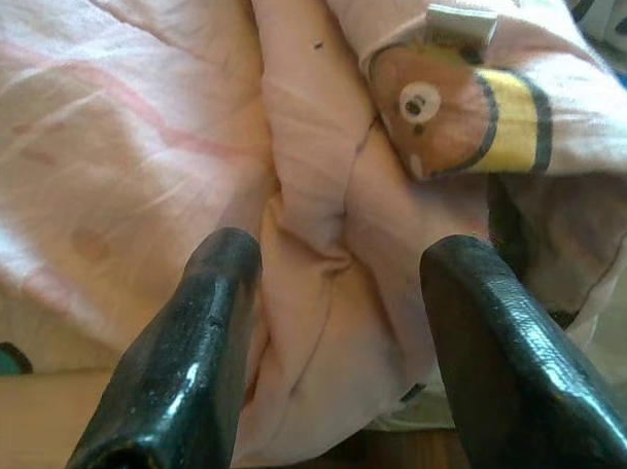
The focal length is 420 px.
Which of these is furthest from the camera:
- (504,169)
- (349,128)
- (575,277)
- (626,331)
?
(626,331)

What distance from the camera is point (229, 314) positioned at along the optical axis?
0.227 ft

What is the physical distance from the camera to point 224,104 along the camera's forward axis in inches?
6.32

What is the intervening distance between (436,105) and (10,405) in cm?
18.9

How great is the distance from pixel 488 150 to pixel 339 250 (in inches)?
2.22

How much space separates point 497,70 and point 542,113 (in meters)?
0.019

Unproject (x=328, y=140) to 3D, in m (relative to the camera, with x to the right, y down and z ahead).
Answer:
(0.005, -0.031, 0.138)

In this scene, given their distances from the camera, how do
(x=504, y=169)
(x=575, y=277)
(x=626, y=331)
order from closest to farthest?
(x=504, y=169), (x=575, y=277), (x=626, y=331)

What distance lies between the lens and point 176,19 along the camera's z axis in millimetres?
176

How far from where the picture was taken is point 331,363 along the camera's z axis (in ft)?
0.464

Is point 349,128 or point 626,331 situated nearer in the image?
point 349,128

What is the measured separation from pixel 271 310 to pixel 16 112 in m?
0.111

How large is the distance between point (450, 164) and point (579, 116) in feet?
0.118

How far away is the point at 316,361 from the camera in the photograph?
0.464 feet

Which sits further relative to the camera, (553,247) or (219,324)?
(553,247)

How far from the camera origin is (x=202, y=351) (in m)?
0.060

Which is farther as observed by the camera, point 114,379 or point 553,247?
point 553,247

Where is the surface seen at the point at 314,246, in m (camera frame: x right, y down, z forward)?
(0.000, 0.004, 0.141)

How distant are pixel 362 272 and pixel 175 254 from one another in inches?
2.56

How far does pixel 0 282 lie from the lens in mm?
138

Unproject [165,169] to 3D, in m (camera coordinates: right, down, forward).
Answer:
(-0.052, -0.023, 0.145)

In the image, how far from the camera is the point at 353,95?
13.8cm

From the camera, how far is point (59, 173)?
0.141 metres
